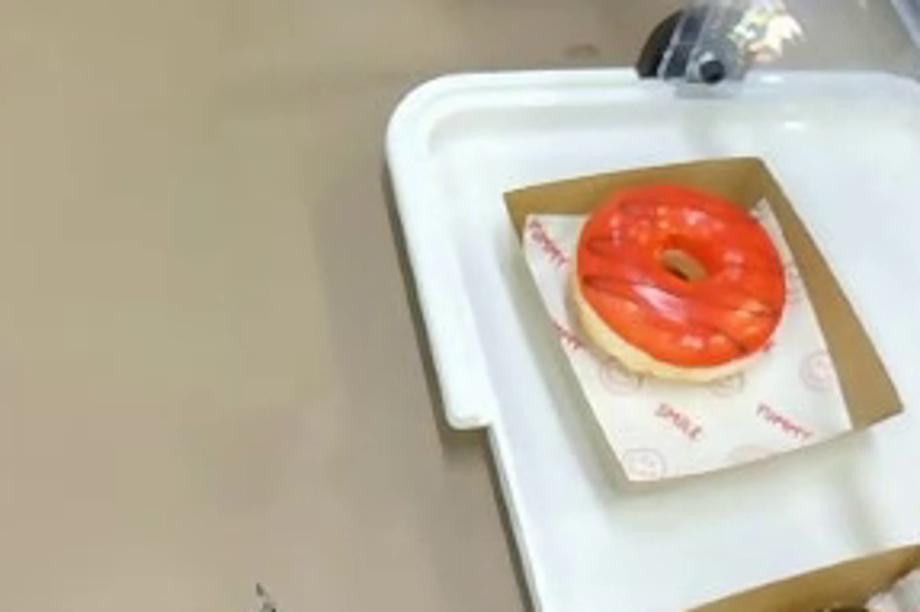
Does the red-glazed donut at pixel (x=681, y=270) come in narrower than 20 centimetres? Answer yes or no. Yes
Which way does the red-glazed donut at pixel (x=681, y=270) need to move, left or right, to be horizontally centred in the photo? Left
